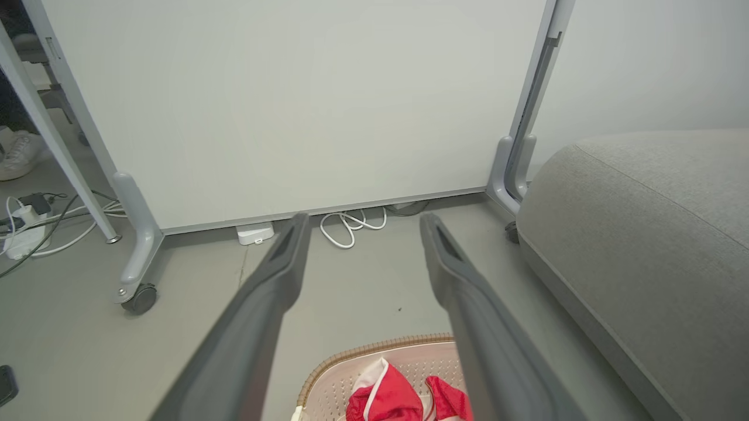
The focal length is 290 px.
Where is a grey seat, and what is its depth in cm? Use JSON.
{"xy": [633, 217], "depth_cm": 39.9}
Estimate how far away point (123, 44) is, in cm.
47.7
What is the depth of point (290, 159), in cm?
67.4
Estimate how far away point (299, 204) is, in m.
0.750
